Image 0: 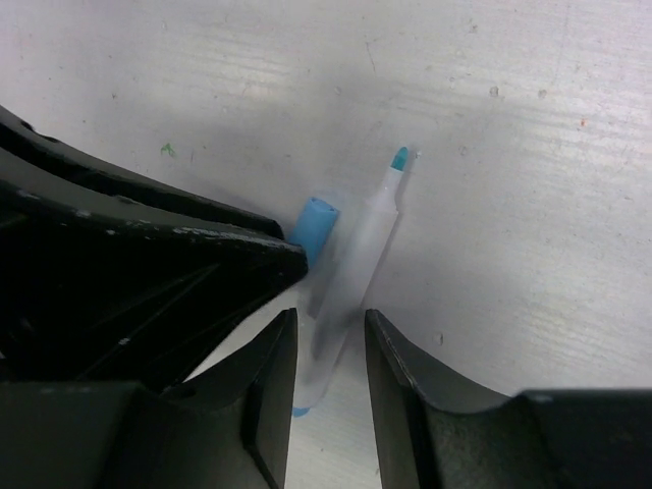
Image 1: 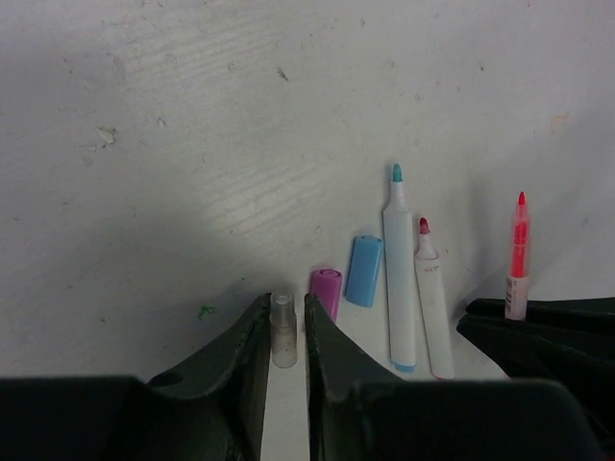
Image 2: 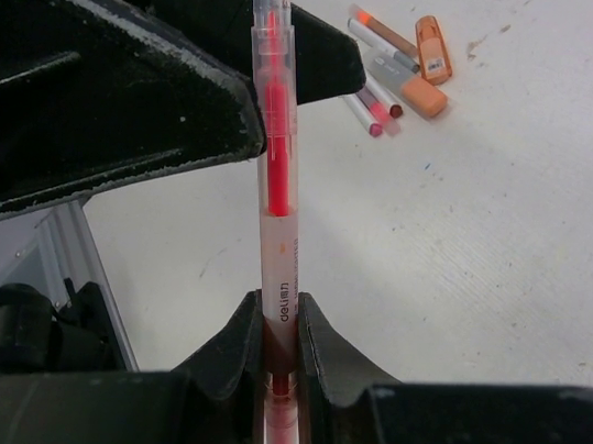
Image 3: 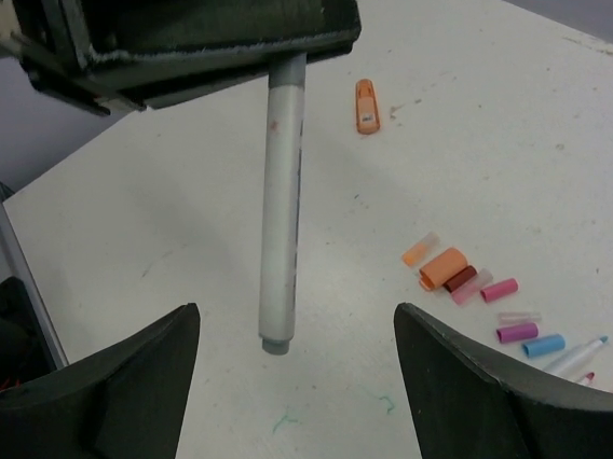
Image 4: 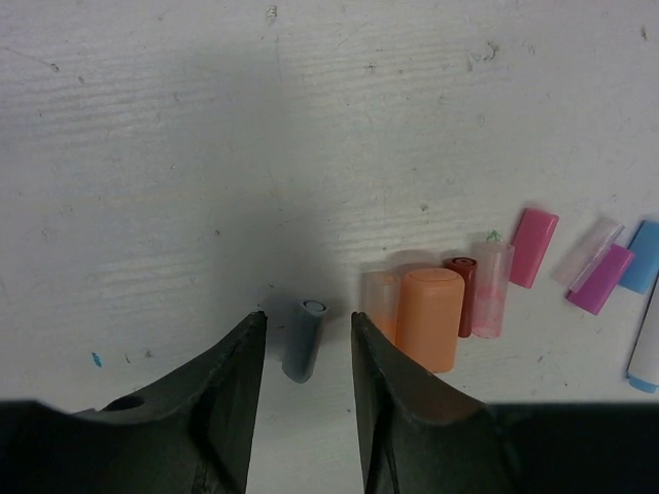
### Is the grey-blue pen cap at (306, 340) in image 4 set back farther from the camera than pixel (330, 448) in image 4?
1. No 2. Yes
1

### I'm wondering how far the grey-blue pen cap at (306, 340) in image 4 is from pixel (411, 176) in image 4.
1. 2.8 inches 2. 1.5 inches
1

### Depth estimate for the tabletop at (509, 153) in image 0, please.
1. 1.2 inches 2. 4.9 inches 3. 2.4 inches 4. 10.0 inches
2

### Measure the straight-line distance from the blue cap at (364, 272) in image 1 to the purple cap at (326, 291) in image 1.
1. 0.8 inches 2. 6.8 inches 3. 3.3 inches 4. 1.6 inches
1

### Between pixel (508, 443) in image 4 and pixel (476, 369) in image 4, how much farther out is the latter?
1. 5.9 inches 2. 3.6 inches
1

